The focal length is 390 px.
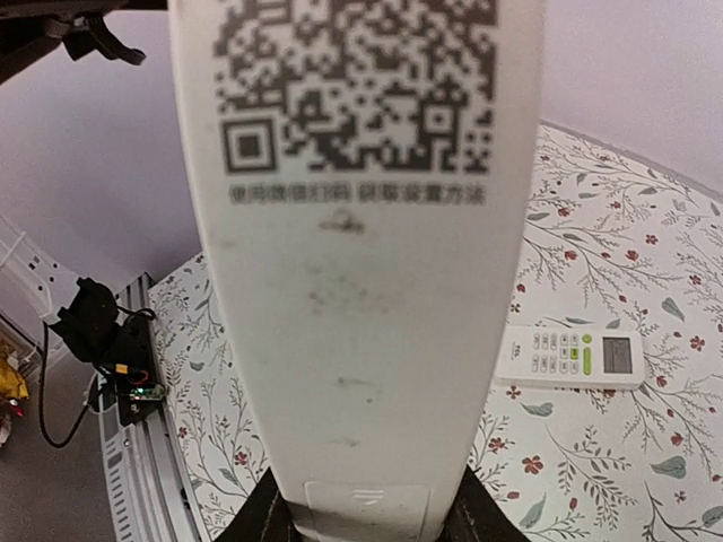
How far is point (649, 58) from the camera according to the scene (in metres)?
0.365

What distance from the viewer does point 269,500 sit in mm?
74

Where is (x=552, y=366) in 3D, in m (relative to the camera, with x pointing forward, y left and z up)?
(0.296, -0.162, -0.083)

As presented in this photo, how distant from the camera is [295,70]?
0.037 m

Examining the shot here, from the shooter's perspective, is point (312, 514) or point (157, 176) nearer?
point (312, 514)

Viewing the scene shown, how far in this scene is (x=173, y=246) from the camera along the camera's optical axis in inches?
25.40

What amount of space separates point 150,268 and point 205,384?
1.104ft

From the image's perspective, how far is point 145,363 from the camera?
0.461 meters

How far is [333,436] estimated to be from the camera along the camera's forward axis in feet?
0.198

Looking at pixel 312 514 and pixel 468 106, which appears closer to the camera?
pixel 468 106

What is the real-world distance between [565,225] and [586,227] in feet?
0.089

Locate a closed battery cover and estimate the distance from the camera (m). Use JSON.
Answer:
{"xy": [362, 508], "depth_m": 0.071}

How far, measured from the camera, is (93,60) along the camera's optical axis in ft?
1.373

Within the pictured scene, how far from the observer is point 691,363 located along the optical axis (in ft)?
0.842

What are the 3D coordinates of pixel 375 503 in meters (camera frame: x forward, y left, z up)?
(0.069, -0.003, -0.048)

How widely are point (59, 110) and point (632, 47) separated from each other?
83.3 cm

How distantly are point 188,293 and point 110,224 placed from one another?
0.199 m

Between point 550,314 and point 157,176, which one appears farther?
point 157,176
